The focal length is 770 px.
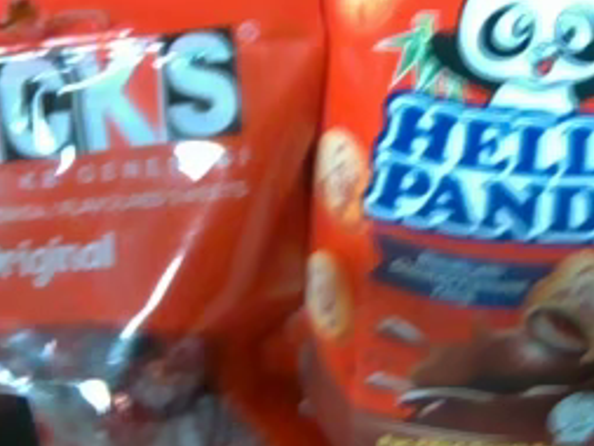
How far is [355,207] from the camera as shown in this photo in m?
0.151

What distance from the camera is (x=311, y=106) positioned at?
0.498 feet

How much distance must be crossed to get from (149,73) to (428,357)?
0.082 meters

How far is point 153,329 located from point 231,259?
24 mm

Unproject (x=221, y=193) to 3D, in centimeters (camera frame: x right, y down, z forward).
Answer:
(-1.5, -0.6, 15.5)

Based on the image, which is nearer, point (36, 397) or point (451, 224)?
point (451, 224)

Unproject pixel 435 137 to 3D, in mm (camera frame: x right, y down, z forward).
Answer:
(26, -16, 142)

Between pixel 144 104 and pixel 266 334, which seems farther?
pixel 266 334

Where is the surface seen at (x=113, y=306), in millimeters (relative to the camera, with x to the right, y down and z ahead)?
(-39, 17, 168)

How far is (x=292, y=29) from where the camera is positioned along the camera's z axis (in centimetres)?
14.5

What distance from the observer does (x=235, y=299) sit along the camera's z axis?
0.555ft

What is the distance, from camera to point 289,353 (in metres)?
0.184

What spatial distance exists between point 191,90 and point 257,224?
0.031 meters

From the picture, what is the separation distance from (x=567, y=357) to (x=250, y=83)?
0.087 meters

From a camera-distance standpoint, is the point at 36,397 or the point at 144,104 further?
the point at 36,397

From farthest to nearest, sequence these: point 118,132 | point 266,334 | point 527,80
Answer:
point 266,334
point 118,132
point 527,80

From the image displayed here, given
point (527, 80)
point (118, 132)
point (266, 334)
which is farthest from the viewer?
point (266, 334)

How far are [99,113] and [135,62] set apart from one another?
13 millimetres

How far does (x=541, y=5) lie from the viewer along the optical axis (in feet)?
0.426

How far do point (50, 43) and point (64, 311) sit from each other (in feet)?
0.187

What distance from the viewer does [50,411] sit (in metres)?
0.181

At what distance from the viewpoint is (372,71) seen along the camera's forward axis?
13.9cm

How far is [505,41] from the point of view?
133 mm
